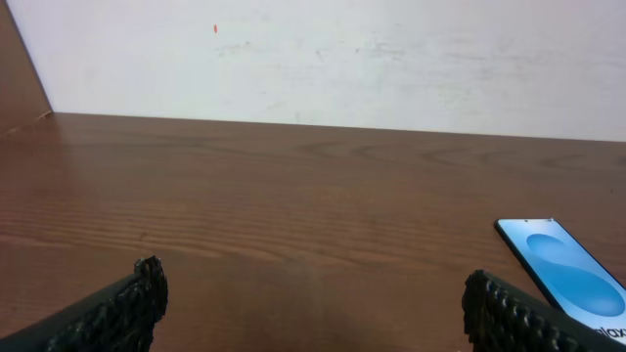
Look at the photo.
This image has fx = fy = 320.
Q: What translation, sideways and vertical only, points the jaws at the phone at (579, 287)? Give it in inches. Use signs: + is right and down.
A: 9.6, 5.8
Q: How far does the TCP still need to travel forward to reach the level of the phone at (579, 287)? Give it in inches.
A: 5.7
